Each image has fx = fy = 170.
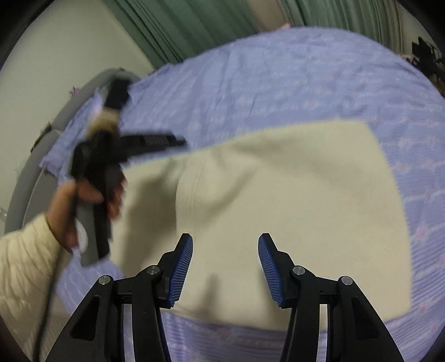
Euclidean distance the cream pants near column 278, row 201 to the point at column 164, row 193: 0.187 m
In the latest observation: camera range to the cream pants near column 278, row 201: 0.193 m
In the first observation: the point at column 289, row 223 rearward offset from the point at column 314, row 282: 0.113 m
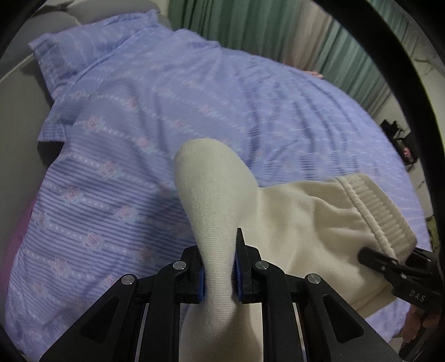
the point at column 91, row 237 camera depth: 0.174 m
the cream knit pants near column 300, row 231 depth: 0.159 m
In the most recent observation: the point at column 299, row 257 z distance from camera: 0.146 m
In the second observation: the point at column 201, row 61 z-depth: 0.359 m
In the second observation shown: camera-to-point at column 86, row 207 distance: 0.176 m
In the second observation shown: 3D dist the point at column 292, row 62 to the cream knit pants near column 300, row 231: 2.178 m
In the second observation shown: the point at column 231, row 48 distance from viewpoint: 1.466 m
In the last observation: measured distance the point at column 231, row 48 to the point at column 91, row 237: 2.140 m
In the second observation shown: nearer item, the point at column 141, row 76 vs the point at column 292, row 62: the point at column 141, row 76
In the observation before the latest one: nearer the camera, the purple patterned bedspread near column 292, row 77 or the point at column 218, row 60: the purple patterned bedspread near column 292, row 77
